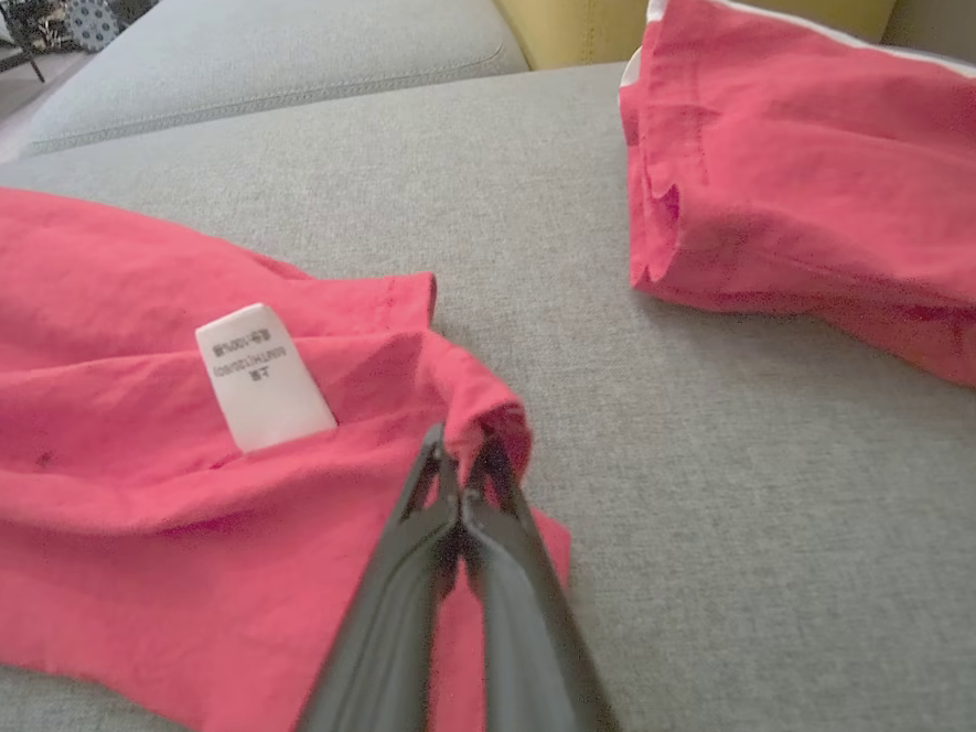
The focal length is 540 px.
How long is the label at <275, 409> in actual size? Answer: About 33 mm
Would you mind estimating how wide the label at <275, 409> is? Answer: About 22 mm
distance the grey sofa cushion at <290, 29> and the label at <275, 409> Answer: About 606 mm
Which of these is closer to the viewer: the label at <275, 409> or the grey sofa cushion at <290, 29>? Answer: The label
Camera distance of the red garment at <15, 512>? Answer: About 134 mm
